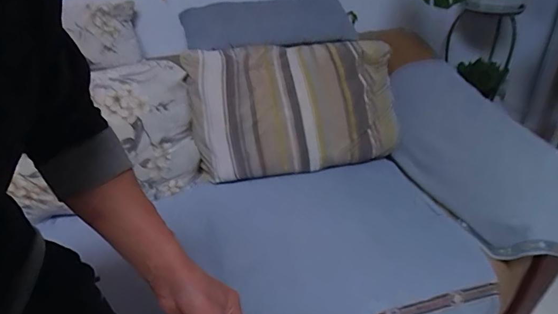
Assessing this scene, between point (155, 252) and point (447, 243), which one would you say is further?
point (447, 243)

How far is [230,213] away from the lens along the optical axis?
122.5cm

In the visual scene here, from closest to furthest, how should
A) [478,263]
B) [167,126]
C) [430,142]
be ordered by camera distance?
[478,263] < [167,126] < [430,142]

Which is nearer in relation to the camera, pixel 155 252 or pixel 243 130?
pixel 155 252

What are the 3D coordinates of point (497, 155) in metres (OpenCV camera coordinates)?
(0.658, -0.005, 1.154)

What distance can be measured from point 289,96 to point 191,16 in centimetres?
50.5

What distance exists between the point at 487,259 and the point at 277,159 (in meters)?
0.656

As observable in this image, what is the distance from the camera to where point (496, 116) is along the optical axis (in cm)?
117.9

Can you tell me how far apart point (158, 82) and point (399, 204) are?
812 mm

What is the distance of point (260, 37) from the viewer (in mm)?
1400

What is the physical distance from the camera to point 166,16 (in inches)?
54.84

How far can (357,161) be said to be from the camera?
130.3 centimetres

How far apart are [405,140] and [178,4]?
0.959m

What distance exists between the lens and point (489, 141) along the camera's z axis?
1176 mm

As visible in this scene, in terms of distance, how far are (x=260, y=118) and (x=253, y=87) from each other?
4.00 inches

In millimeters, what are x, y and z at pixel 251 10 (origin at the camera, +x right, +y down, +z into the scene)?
(-99, -515, 1336)

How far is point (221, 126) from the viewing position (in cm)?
120.2

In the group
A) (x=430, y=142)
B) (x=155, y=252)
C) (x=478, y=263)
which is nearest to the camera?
(x=155, y=252)

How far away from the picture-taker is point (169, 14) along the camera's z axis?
1.390 m

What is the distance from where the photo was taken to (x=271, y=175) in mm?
1272

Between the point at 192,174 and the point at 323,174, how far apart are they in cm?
44.2

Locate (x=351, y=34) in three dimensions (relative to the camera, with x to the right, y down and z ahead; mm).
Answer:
(274, -465, 1440)

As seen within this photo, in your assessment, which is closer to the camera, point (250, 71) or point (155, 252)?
point (155, 252)
